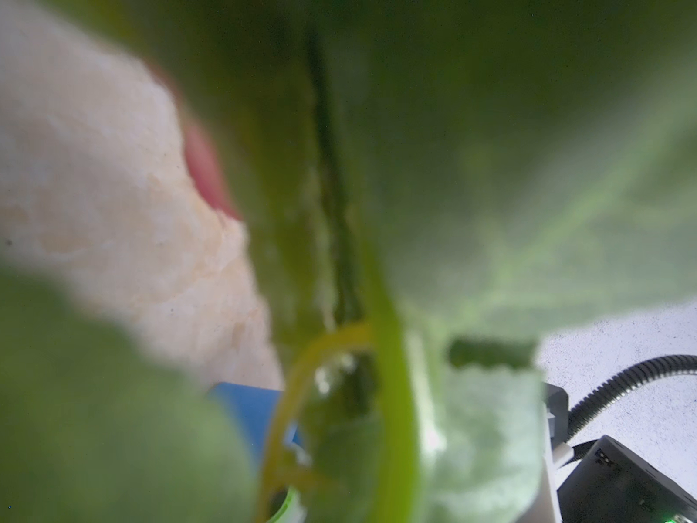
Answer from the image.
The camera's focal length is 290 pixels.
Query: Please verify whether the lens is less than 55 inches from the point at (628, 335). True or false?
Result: true
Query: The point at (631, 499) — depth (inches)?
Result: approximately 6.7 inches
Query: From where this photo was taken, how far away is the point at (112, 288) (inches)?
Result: approximately 4.2 inches
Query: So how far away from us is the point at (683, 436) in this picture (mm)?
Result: approximately 653 millimeters
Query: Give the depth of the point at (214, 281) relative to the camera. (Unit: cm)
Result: approximately 17.1 centimeters
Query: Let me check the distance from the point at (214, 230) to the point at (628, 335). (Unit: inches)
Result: approximately 33.2 inches
